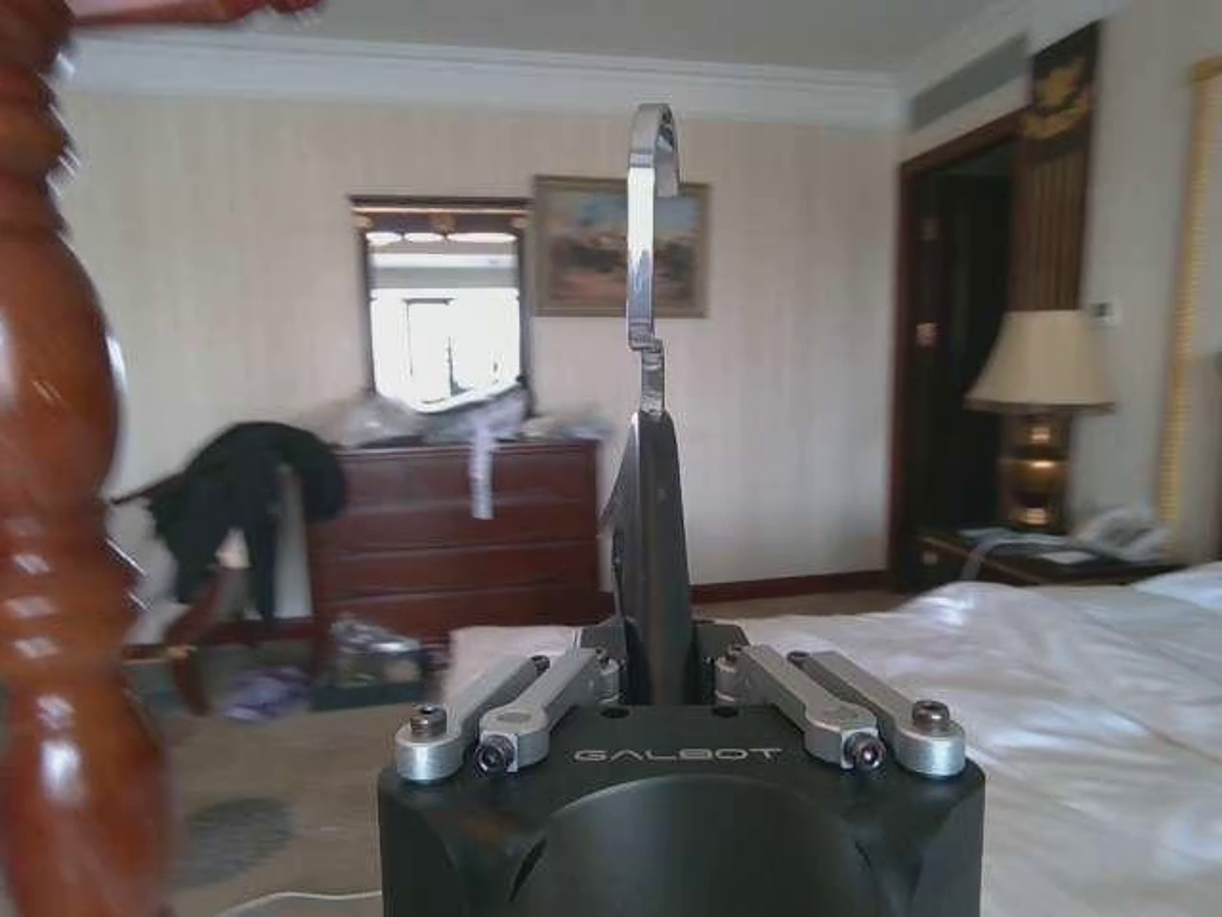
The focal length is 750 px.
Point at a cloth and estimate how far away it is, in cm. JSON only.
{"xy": [226, 488], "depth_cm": 249.2}
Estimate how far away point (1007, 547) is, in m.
2.346
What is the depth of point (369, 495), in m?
2.919
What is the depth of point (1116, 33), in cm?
243.6
